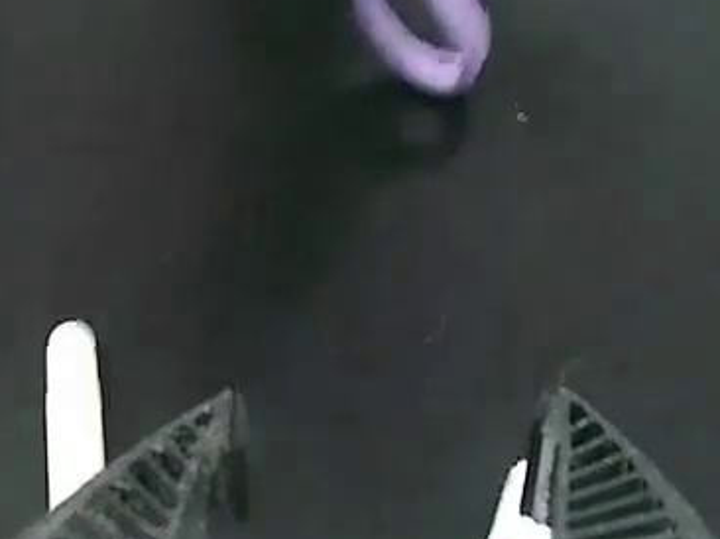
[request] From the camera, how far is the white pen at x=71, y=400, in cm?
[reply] Roughly 21.0 cm.
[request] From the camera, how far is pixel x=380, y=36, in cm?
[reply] Roughly 26.8 cm.
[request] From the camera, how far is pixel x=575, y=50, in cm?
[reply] Roughly 29.7 cm.
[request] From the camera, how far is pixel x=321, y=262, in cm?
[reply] Roughly 24.7 cm.
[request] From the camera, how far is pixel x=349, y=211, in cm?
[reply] Roughly 25.6 cm.
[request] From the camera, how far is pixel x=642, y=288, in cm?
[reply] Roughly 25.9 cm.
